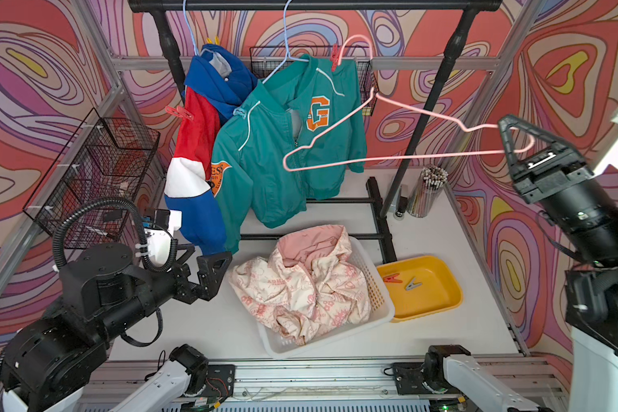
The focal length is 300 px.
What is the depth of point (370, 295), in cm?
83.9
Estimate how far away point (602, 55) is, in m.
0.629
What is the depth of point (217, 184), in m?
0.668
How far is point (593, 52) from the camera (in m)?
0.644
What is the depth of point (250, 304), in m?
0.750
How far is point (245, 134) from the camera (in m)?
0.641
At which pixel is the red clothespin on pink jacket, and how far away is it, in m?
(392, 278), 0.918 m
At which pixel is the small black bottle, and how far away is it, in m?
(402, 204), 1.055 m
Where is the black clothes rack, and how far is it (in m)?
(384, 208), 0.994 m
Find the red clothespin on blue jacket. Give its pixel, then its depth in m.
(184, 113), 0.548 m
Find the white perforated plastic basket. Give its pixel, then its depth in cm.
(381, 312), 79.7 cm
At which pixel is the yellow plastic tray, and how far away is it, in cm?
(415, 287), 90.7 cm
